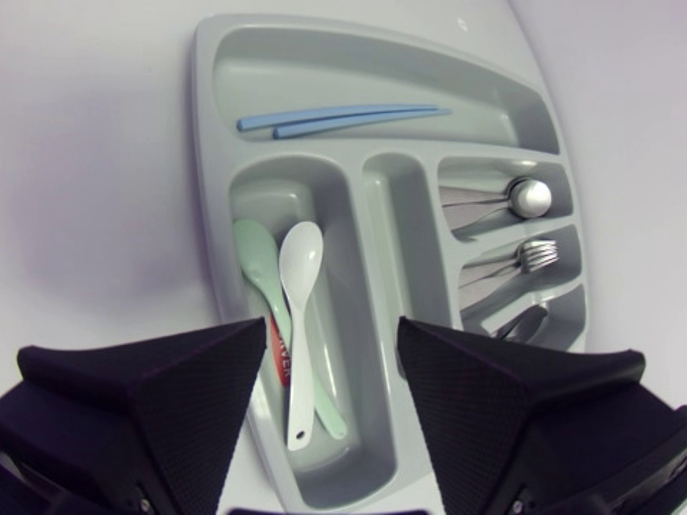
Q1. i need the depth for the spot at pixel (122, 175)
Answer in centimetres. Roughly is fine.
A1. 13 centimetres.

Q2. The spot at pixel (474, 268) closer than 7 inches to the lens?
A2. No.

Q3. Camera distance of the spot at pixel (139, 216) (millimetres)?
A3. 137 millimetres.

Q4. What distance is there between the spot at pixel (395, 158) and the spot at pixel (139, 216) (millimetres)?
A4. 139 millimetres.

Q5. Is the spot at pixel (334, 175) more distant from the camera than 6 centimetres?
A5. Yes.

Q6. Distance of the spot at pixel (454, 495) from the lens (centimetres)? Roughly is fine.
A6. 7 centimetres.

